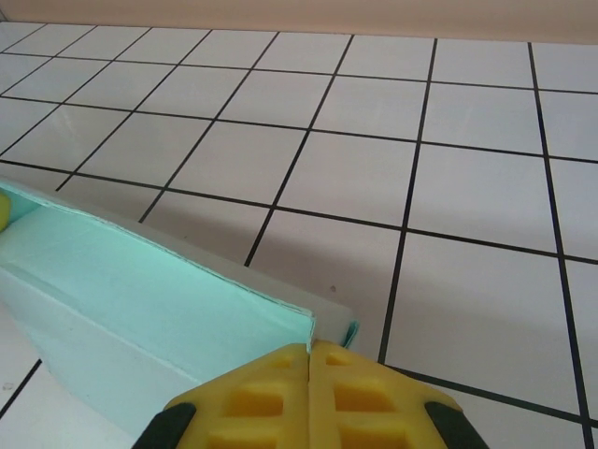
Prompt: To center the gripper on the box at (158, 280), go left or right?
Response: left

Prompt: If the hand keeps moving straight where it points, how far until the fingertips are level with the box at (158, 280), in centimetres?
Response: 3.3

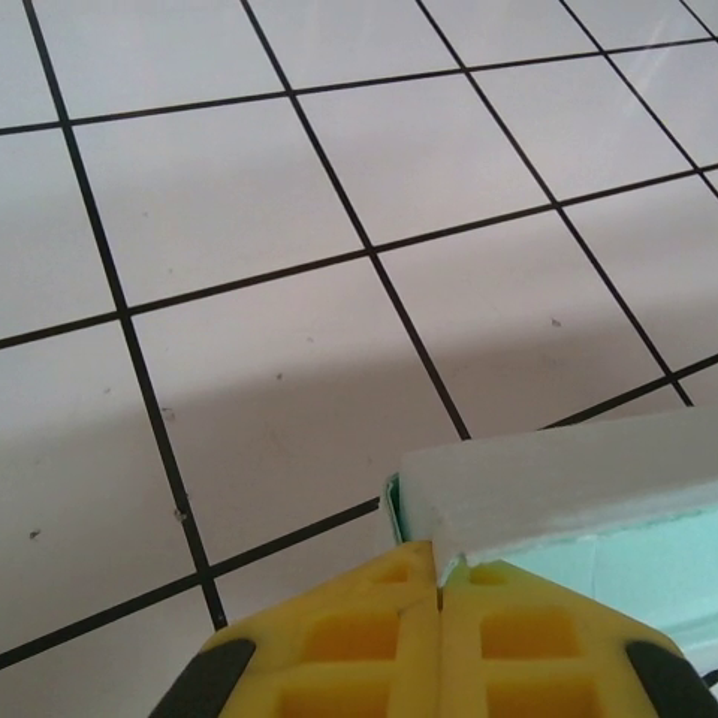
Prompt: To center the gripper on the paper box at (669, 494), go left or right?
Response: right

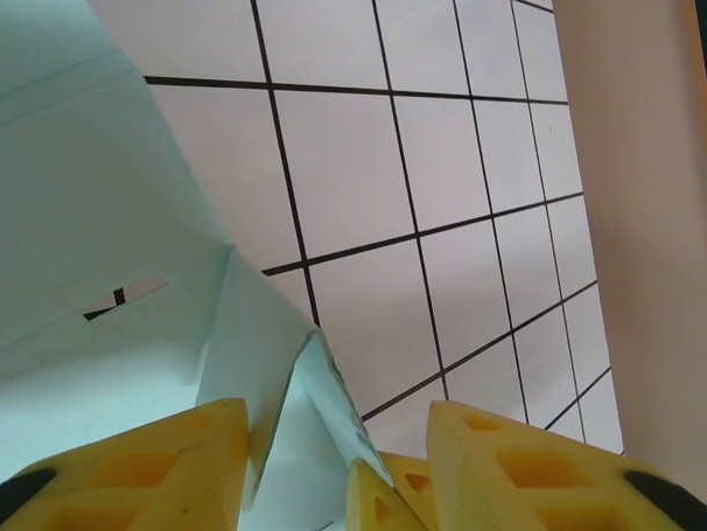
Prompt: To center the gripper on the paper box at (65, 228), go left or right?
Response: left

